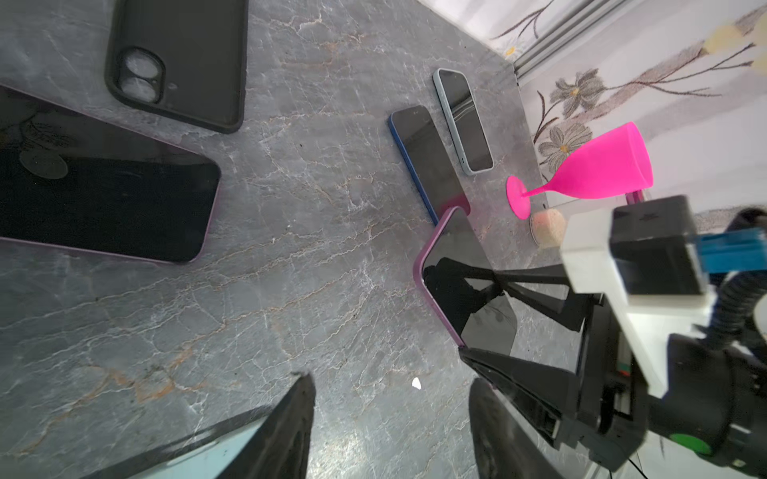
Does a band rising from the image's bottom edge touch the purple-edged phone seen at (480, 321) before it touches the blue phone seen at (411, 123)? Answer: yes
Sorting objects by depth in ascending order, with depth measured from the camera, which comes first, the blue phone seen at (411, 123) or the purple-edged phone seen at (480, 321)? Answer: the purple-edged phone
If the picture were mirrored top-to-bottom, would the purple-edged phone seen at (480, 321) then sit nearer the bottom edge than the blue phone seen at (411, 123)? Answer: no
Scanning the gripper right-to-left across the camera view, does it line up with the purple-edged phone seen at (480, 321) after or before crossing where it is now? Answer: before
